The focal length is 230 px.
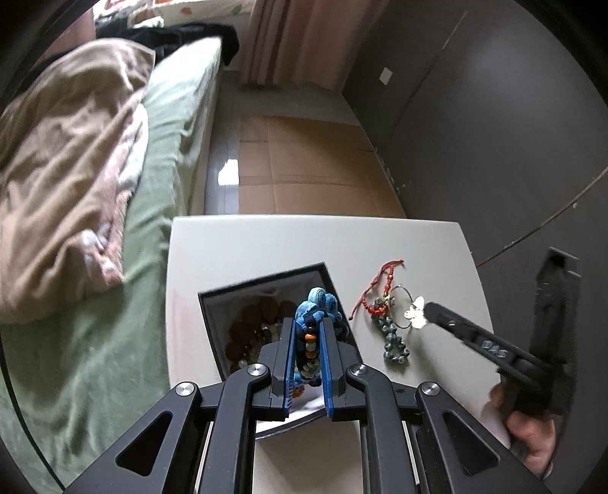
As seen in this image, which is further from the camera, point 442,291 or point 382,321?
point 442,291

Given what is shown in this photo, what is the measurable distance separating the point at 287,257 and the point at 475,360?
0.303 m

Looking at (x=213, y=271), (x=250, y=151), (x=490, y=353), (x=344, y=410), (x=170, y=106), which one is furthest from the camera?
(x=250, y=151)

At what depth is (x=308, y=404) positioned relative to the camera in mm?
179

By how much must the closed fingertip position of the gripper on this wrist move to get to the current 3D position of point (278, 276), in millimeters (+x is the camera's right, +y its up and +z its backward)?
(-21, 25, -52)

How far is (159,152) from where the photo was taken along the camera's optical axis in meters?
0.279

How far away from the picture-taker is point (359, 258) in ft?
0.891

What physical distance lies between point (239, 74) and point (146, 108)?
1122mm

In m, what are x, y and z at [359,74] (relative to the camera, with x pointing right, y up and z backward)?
(0.332, 1.170, -1.066)

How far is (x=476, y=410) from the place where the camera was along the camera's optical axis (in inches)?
8.68

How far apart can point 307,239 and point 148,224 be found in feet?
0.643

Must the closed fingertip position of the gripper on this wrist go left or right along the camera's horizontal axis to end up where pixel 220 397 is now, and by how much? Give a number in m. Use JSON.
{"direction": "left", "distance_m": 0.028}

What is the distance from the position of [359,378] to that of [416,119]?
1.061 meters

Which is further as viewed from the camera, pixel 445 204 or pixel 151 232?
pixel 445 204

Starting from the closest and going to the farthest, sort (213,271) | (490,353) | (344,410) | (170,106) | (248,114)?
(344,410), (490,353), (213,271), (170,106), (248,114)

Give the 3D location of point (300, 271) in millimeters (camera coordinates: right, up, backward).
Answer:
(-4, -6, -187)

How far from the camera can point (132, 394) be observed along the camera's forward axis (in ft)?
0.504

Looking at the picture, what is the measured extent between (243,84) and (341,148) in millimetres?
810

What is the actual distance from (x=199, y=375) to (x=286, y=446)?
0.105m

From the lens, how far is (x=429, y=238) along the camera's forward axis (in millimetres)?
316

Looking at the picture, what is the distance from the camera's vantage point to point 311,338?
0.385 ft

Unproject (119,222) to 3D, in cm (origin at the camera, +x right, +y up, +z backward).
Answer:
(-21.9, 4.9, -20.9)

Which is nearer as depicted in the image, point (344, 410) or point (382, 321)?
point (344, 410)

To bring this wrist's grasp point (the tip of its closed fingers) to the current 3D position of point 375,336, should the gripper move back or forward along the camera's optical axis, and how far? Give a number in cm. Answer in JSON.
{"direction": "forward", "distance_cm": 10.8}

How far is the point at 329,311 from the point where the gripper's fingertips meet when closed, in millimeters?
16

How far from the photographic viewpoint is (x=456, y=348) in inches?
10.02

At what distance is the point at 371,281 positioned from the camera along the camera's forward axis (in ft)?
0.865
